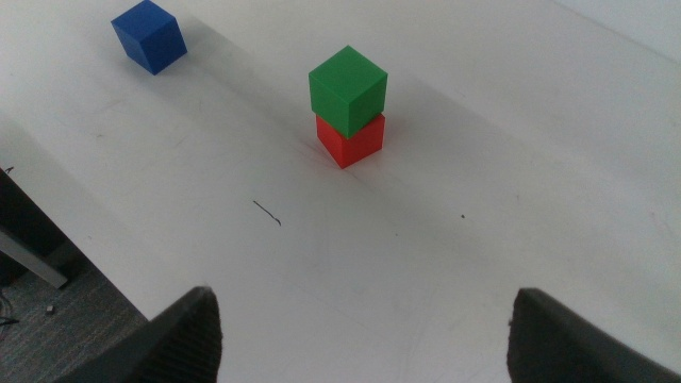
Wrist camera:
Side to side, the width of the green cube located at (x=348, y=81) is about 0.07 m.
The estimated depth of the green cube located at (x=348, y=81) from the camera is 0.41 m.
